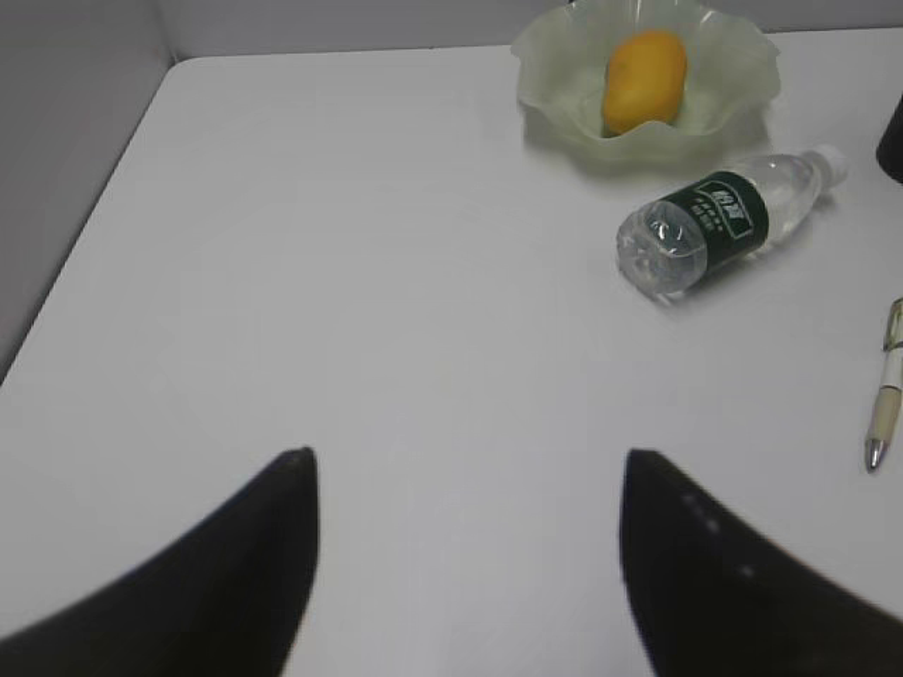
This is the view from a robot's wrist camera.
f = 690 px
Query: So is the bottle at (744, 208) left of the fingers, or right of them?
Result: Right
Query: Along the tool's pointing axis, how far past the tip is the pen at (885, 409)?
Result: 236mm
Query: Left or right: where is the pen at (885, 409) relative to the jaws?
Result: Right
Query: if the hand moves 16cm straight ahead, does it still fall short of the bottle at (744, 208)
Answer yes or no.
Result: Yes
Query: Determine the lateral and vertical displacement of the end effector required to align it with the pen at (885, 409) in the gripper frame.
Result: 229mm to the right, 108mm down
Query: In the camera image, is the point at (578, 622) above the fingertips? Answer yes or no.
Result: No
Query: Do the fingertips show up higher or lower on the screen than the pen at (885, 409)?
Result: Lower
